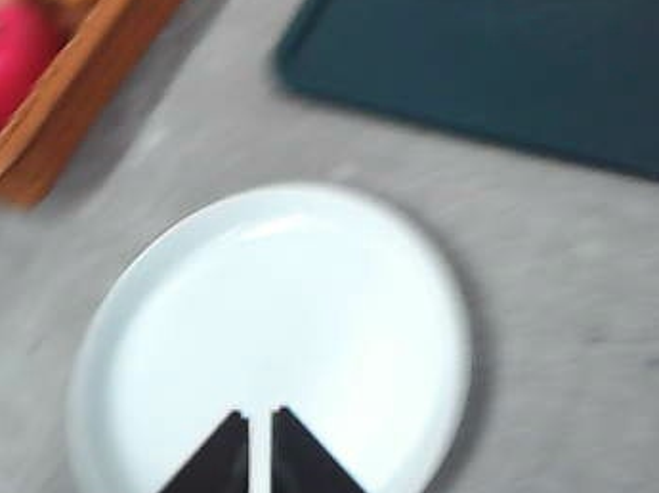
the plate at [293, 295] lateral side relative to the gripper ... right
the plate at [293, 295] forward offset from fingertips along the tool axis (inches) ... 10.4
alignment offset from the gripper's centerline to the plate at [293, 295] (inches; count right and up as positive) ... (0.7, -4.1)
